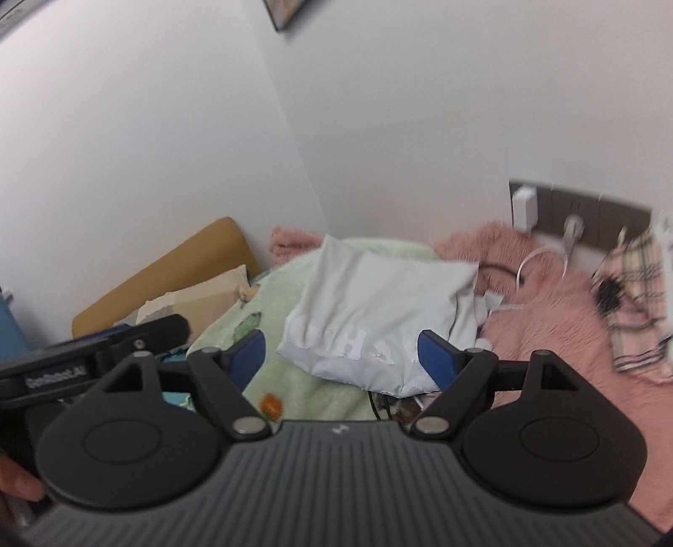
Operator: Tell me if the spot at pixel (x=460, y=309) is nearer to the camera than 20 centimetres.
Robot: no
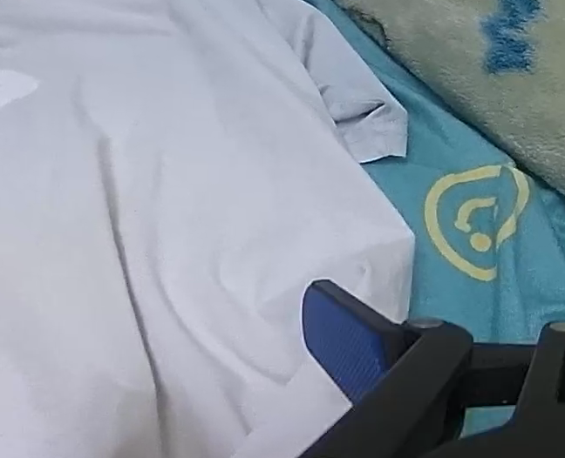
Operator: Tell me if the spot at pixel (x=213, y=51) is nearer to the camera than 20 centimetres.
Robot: no
